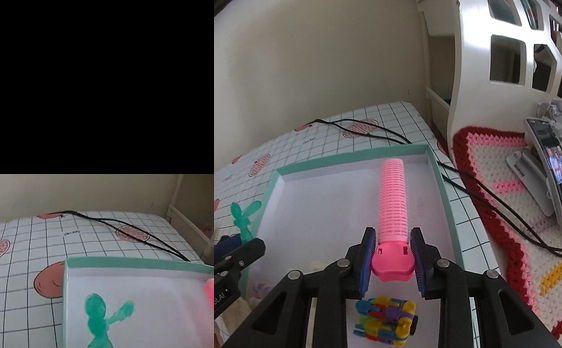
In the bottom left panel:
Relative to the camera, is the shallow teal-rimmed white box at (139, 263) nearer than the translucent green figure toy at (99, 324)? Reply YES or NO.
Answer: NO
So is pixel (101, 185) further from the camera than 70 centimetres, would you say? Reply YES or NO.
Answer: NO
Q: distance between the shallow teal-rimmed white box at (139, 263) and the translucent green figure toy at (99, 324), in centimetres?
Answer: 9.8
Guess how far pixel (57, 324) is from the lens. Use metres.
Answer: 0.169
